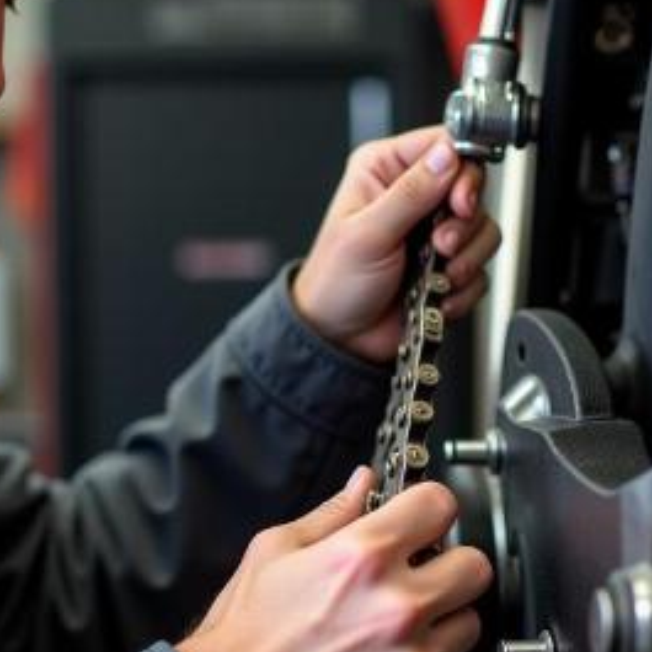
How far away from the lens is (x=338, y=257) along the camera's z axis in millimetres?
1066

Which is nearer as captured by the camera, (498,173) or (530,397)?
(530,397)

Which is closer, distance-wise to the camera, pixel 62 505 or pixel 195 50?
pixel 62 505

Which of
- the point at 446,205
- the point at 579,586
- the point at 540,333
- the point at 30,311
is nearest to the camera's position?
the point at 579,586

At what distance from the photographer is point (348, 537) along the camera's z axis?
74 centimetres

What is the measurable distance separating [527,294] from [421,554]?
0.63ft

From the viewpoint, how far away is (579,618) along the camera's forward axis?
704mm

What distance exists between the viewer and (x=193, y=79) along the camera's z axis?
2.85m

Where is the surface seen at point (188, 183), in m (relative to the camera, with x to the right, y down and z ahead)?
(-0.22, -0.22, 2.85)

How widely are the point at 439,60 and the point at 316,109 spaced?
0.22m

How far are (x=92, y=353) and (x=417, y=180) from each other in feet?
6.18

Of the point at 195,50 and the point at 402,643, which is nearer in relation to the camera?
the point at 402,643

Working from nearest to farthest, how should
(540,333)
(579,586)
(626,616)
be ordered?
(626,616) < (579,586) < (540,333)

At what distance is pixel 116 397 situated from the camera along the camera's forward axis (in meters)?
2.81

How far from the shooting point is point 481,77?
89cm

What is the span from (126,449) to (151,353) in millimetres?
1504

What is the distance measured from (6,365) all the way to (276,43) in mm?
1590

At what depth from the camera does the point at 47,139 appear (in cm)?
282

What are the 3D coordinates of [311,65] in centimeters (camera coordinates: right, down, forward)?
(-2, -41, 289)

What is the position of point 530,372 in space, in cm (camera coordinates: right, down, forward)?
(9, 2, 85)

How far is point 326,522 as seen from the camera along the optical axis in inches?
30.6

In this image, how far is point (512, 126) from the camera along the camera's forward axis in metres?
0.89

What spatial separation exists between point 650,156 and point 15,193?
145 inches
